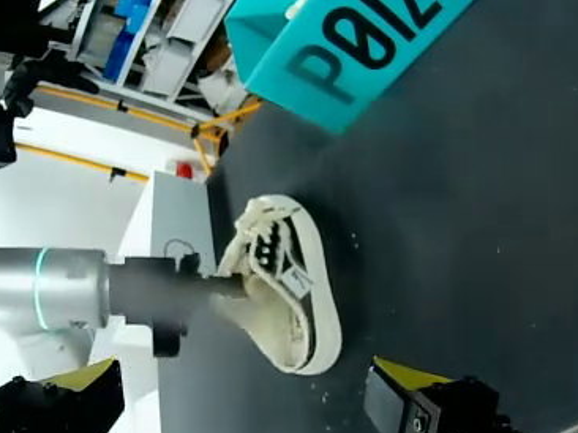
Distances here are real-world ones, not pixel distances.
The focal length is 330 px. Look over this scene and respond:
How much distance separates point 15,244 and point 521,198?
7.083ft

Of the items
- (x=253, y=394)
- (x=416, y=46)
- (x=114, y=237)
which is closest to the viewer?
(x=416, y=46)

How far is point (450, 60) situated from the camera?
320 mm

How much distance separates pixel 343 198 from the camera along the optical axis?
0.418 m

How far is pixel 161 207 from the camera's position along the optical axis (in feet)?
2.222

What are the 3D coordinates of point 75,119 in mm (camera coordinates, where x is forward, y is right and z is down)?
(1963, -1491, -740)

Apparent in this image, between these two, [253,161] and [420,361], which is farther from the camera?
[253,161]

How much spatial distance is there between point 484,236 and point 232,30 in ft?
1.565

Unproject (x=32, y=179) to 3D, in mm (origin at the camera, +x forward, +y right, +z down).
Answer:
(1749, -1695, -298)

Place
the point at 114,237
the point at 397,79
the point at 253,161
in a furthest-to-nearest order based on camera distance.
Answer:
the point at 114,237
the point at 253,161
the point at 397,79

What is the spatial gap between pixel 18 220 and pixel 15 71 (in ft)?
3.224

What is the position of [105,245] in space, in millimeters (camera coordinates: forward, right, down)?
(1853, -1140, 165)

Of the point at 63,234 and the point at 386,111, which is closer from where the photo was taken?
the point at 386,111

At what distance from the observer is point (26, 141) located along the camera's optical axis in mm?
1905

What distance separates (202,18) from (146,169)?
1282mm

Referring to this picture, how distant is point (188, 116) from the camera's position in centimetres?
250.4

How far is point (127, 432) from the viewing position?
1272mm

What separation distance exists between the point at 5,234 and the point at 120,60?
1447mm

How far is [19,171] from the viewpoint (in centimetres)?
171.7

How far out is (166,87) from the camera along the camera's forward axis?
228.1 centimetres

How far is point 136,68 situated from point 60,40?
0.917m

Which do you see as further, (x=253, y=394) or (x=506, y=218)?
(x=253, y=394)

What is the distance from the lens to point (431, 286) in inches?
11.36
